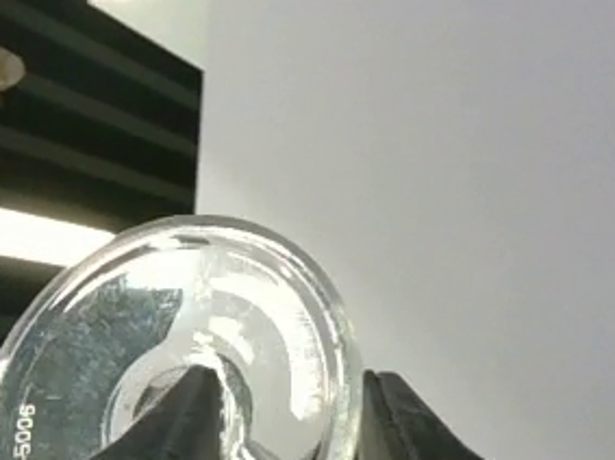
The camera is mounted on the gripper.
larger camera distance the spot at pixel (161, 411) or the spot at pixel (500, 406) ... The spot at pixel (500, 406)
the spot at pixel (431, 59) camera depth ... 846 millimetres
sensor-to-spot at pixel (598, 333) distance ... 764 millimetres
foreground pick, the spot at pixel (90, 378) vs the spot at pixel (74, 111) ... The spot at pixel (90, 378)
